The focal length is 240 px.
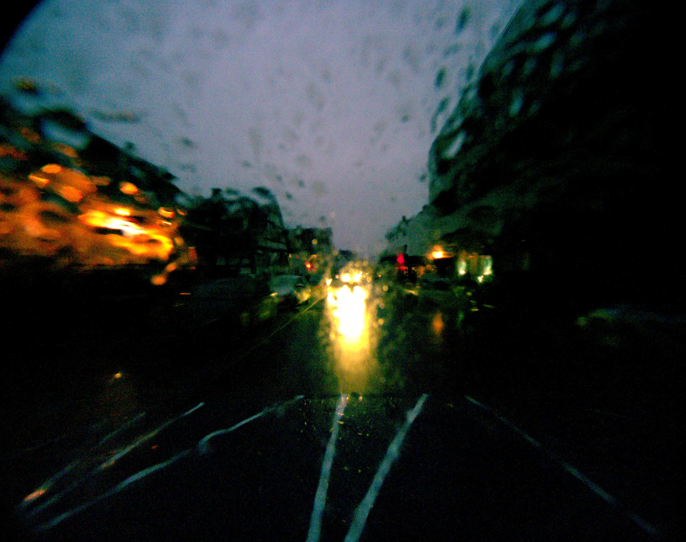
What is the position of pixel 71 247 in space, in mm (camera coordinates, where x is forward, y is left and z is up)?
(8625, 9763, 932)

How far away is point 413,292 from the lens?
61.3 ft

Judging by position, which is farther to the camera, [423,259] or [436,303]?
[423,259]

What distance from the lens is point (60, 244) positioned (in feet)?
25.0

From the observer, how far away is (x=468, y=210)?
12809 mm

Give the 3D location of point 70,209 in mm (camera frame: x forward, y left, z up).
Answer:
(7819, 8905, 2060)

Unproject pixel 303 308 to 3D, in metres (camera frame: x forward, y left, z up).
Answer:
(11.15, 1.90, -1.63)

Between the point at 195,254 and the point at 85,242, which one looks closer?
the point at 85,242

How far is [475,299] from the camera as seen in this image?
29.8ft

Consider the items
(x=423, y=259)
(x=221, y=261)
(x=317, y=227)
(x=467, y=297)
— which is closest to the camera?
(x=467, y=297)

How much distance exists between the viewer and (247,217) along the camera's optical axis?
1988 cm

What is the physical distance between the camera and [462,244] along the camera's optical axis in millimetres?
16240

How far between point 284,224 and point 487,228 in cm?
1884

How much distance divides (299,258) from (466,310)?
4505 cm

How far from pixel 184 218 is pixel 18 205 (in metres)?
4.95

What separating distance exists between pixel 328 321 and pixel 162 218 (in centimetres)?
843

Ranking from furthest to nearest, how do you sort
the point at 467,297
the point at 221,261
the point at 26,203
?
the point at 221,261
the point at 467,297
the point at 26,203

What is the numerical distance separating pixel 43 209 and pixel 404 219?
5197cm

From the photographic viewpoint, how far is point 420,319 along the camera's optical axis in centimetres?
860

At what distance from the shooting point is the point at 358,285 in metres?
30.4

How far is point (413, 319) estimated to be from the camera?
868 centimetres

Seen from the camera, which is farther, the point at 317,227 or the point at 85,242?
the point at 317,227

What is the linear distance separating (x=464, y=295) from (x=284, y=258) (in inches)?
681
